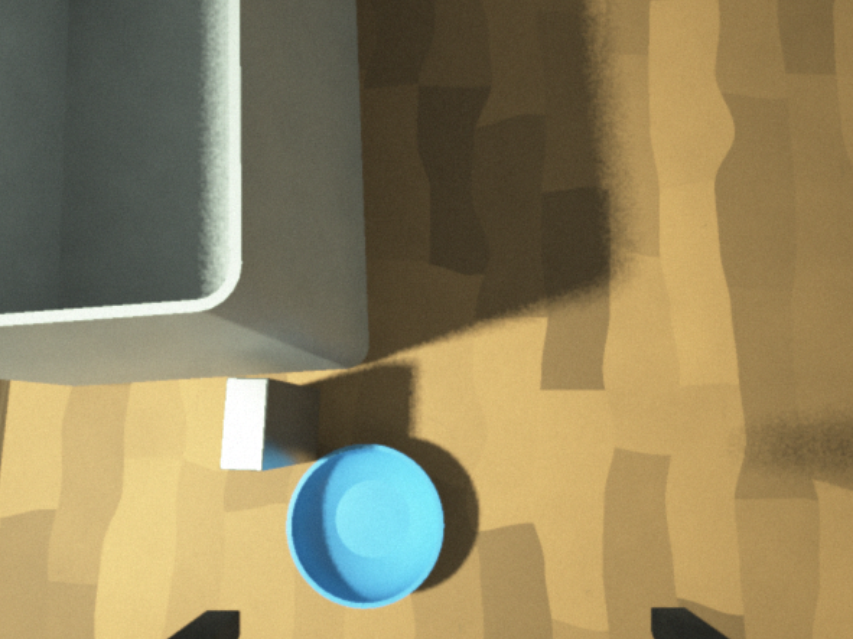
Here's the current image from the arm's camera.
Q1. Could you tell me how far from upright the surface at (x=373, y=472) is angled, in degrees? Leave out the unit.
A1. 62

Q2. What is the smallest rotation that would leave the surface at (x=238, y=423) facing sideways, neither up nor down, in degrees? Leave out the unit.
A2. 90

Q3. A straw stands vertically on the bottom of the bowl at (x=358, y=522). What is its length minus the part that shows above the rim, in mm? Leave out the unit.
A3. 23

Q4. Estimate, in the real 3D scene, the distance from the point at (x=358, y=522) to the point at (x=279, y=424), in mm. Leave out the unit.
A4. 88

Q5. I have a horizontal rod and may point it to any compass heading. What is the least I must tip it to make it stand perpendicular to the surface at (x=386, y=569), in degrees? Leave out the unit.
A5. 59

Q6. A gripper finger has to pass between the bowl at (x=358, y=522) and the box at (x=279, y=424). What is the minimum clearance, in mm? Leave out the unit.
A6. 4

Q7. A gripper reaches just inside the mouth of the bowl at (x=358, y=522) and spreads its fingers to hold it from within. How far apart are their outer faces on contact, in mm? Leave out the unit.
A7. 79

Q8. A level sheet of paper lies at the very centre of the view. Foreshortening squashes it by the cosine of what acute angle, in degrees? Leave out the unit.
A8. 12

